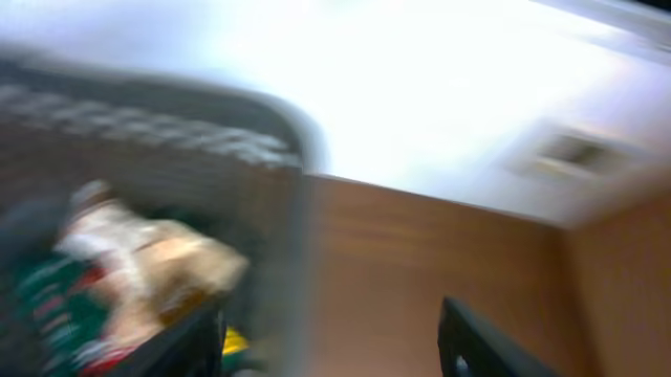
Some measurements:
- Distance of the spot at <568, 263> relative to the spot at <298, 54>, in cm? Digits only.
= 66.4
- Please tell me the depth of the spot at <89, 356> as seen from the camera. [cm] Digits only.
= 35.6
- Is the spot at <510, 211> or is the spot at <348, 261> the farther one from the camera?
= spot at <510, 211>
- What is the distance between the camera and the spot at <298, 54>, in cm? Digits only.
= 42.7
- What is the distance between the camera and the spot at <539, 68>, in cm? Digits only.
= 41.3
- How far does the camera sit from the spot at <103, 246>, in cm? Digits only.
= 38.8
